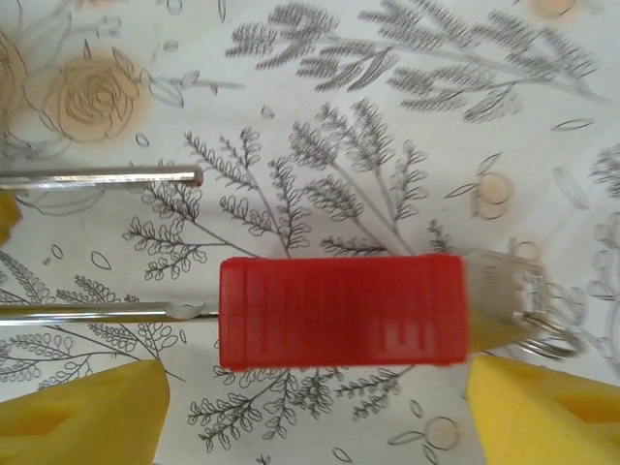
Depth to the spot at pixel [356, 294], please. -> about 0.07 m
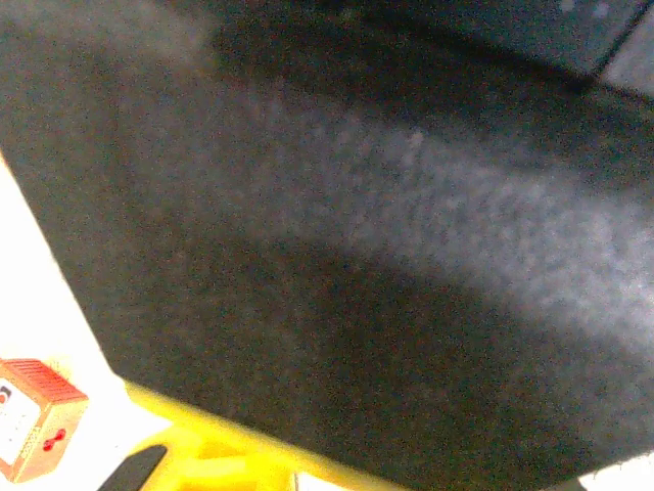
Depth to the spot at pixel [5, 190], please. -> about 0.24 m
